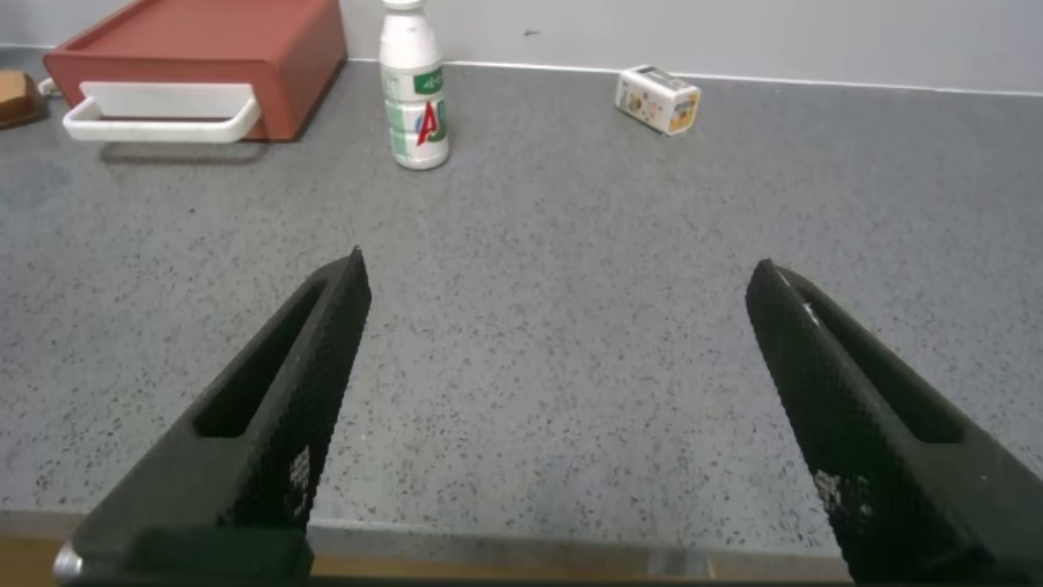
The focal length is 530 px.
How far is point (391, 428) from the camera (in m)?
0.292
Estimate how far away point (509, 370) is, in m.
0.320
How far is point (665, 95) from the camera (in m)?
0.512
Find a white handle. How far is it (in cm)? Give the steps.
Position in the image: (114, 98)
Edges: (70, 111), (260, 113)
Size in pixels = √((260 − 70)² + (113 − 111)²) = 190 px
Real size ≈ 15.6 cm
Distance = focal length × real size ÷ size in pixels = 530 × 15.6 ÷ 190 = 43.5 cm
